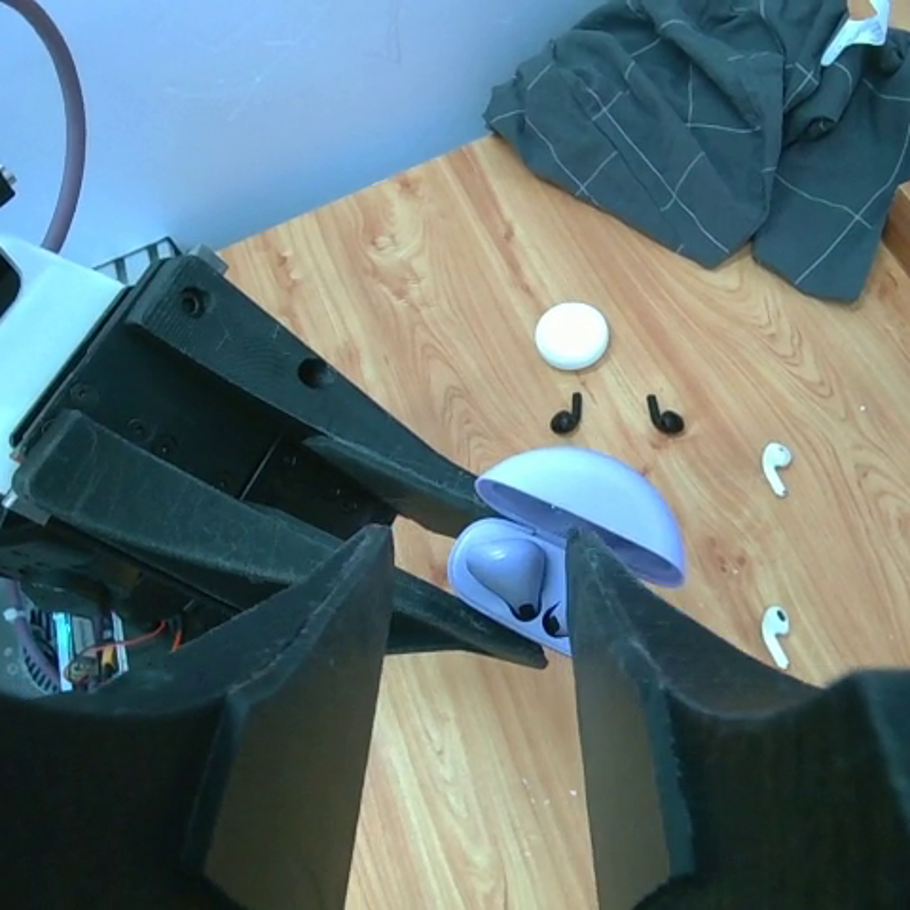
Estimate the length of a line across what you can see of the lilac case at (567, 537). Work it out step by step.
Physical span ≈ 4.7 cm
Endpoints: (465, 601), (651, 485)
Apparent span = √((651 − 465)² + (601 − 485)²) = 219 px
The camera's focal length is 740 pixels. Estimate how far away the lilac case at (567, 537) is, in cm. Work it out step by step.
Depth = focal length × physical span ÷ apparent span = 740 × 4.7 ÷ 219 = 15.9 cm
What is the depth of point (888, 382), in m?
0.461
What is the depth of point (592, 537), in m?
0.141
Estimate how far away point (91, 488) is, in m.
0.161
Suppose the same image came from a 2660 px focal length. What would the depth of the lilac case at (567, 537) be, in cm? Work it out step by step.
Depth = focal length × physical span ÷ apparent span = 2660 × 4.7 ÷ 219 = 57.1 cm
